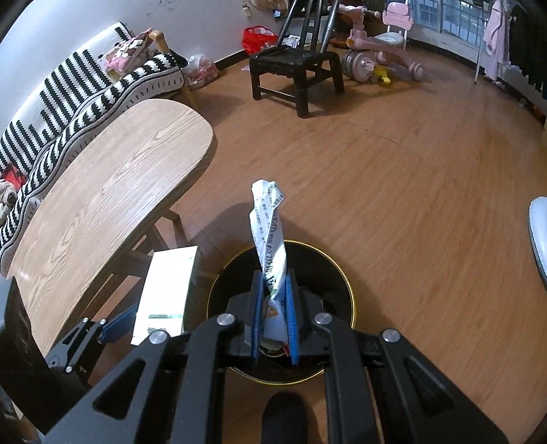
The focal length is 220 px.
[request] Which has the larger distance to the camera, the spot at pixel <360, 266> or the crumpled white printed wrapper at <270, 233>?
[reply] the spot at pixel <360, 266>
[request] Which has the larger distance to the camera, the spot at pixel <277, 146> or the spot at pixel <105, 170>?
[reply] the spot at pixel <277, 146>
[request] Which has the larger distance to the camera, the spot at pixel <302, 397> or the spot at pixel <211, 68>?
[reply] the spot at pixel <211, 68>
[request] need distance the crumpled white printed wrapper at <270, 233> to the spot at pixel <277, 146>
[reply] ~0.818 meters
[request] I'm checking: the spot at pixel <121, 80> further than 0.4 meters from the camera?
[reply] yes
